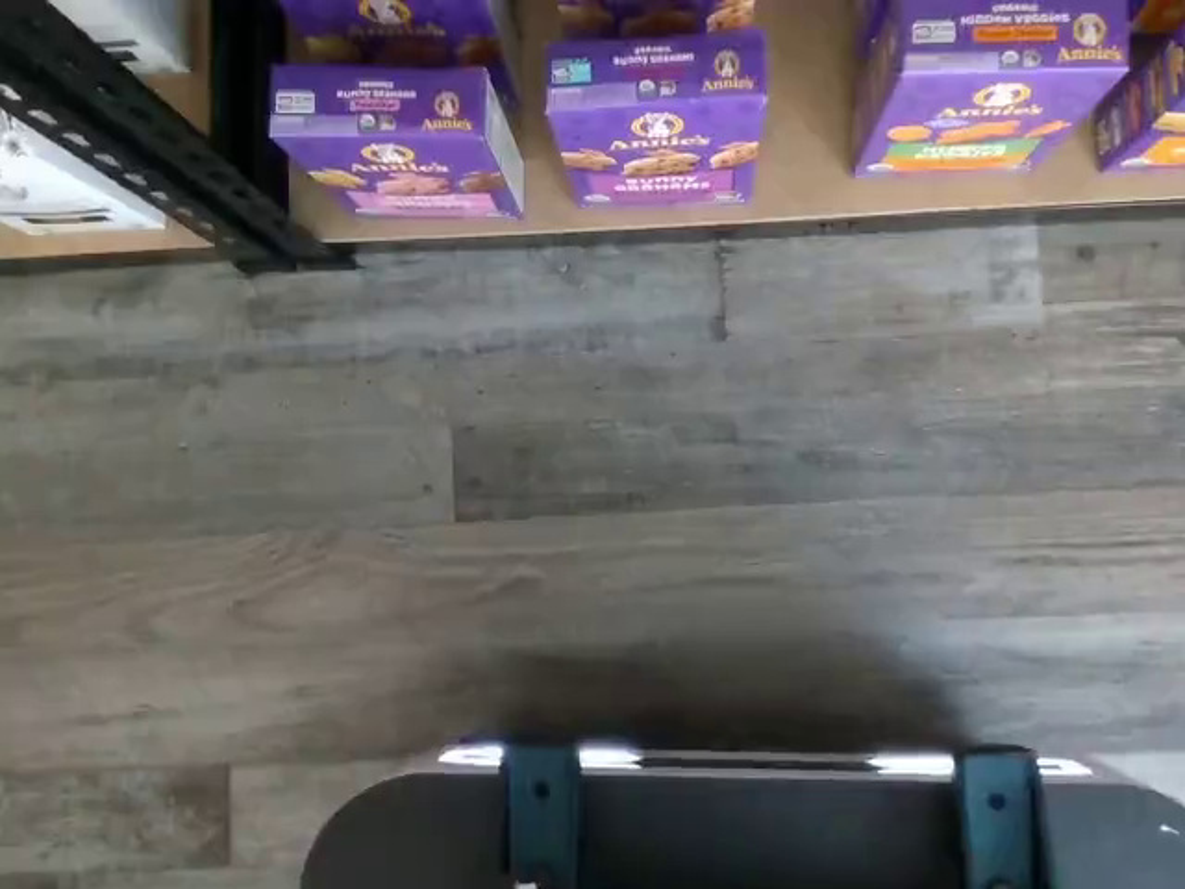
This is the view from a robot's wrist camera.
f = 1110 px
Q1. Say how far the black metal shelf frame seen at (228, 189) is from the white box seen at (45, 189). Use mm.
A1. 133 mm

